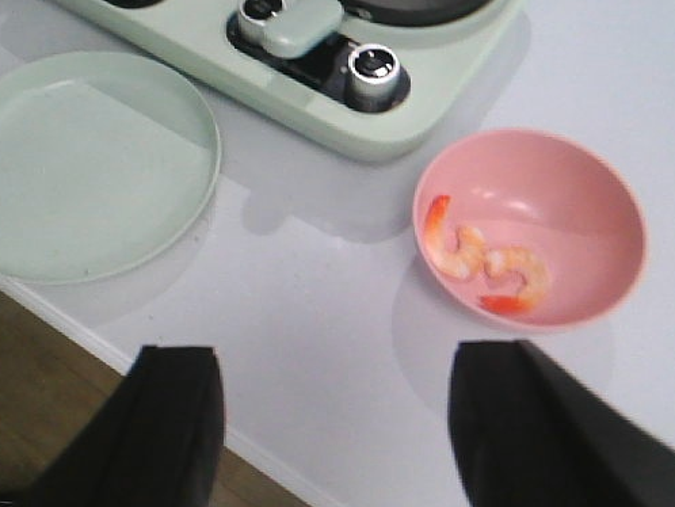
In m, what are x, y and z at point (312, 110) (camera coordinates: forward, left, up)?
(0.410, 0.016, 0.089)

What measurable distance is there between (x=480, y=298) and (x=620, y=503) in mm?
342

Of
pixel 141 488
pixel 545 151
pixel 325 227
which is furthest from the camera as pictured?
pixel 325 227

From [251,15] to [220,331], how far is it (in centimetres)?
19.9

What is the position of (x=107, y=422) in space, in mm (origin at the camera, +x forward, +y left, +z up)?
(98, 33, -24)

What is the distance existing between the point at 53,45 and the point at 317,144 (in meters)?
0.221

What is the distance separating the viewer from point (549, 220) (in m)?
0.435

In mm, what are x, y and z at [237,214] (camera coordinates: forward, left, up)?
(445, 67, 26)

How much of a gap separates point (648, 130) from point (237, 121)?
0.977ft

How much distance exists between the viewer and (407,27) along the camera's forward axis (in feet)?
1.458

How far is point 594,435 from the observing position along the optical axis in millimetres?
88

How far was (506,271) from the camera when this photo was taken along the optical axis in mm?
422

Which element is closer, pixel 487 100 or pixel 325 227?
pixel 325 227

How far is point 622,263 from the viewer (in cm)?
39.1

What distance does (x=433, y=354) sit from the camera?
0.414 m

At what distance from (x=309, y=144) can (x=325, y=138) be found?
0.048m

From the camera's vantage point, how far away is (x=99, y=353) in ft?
1.322

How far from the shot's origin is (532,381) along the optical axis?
0.107 m

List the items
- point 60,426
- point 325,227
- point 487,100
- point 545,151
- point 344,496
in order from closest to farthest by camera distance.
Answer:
point 344,496 < point 545,151 < point 325,227 < point 487,100 < point 60,426

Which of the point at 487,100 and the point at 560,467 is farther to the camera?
the point at 487,100

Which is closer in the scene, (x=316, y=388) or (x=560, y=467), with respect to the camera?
(x=560, y=467)

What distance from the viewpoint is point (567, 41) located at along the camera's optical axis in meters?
0.522

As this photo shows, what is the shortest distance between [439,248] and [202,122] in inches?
7.29
